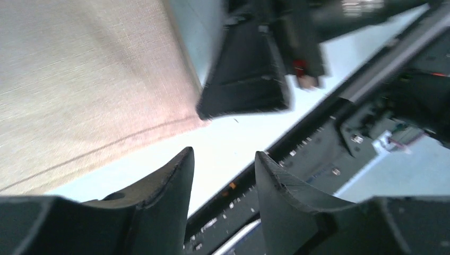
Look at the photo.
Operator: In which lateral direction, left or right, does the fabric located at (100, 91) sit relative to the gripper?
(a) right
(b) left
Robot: (b)
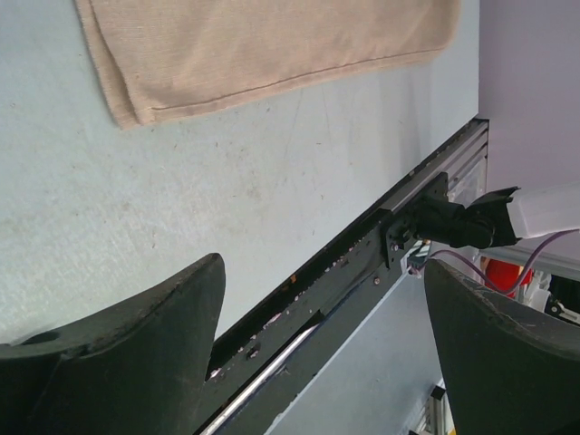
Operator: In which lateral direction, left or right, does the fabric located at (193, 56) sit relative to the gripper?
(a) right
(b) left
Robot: (b)
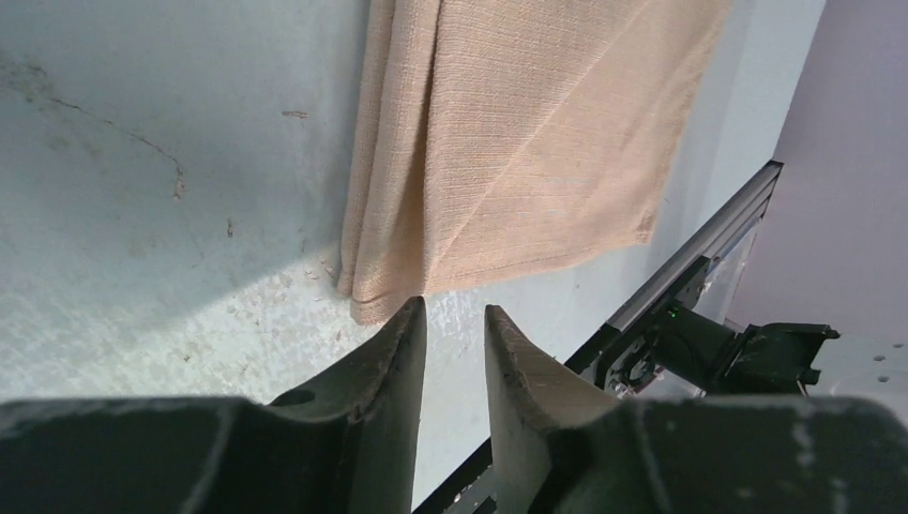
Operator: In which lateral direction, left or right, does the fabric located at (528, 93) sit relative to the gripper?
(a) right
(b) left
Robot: (a)
